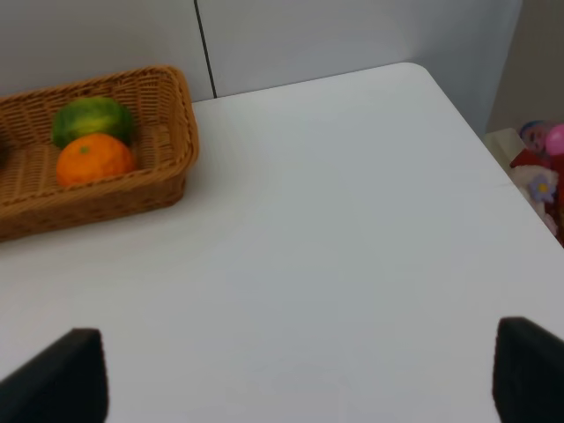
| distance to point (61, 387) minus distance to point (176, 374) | -308 mm |
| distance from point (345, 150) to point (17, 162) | 362 mm |
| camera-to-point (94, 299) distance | 468 mm |
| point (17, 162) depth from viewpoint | 591 mm |
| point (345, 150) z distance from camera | 579 mm |
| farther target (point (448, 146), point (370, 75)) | point (370, 75) |
